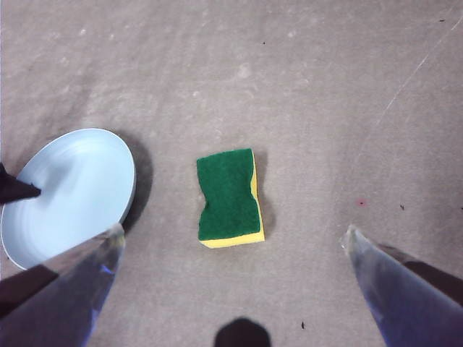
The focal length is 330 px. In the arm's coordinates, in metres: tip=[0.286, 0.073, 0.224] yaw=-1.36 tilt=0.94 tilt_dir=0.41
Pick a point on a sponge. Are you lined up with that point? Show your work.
Sponge: pixel (229, 197)
Where the gripper would land if lowered vertically: (293, 313)
Offset right in the picture ≈ -0.054 m
Offset up in the picture ≈ 0.110 m
Picture right, in the arm's axes = (cos(yaw), sin(yaw)) = (cos(-1.36), sin(-1.36)) = (0.209, -0.978)
Picture up, in the arm's axes = (-sin(yaw), cos(yaw)) = (0.978, 0.209)
Move = offset right × picture right + offset up × picture up = -0.054 × (0.209, -0.978) + 0.110 × (0.978, 0.209) = (0.096, 0.076) m
Goal = tip + move = (0.286, 0.073) + (0.096, 0.076) = (0.382, 0.149) m
Length of the move = √(0.096² + 0.076²) = 0.122 m
Lined up (within 0.02 m)? 0.122 ≥ 0.02, so no
